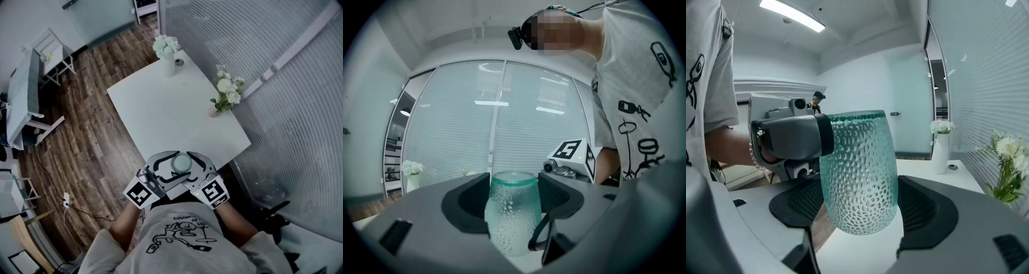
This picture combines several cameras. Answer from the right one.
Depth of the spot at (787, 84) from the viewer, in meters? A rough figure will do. 1.89 m.
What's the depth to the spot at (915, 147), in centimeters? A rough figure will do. 204 cm.
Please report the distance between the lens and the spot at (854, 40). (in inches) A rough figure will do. 75 in.
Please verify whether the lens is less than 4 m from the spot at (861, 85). Yes.
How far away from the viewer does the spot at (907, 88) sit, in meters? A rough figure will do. 1.75 m.
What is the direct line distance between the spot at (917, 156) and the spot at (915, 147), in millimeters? 199 mm.
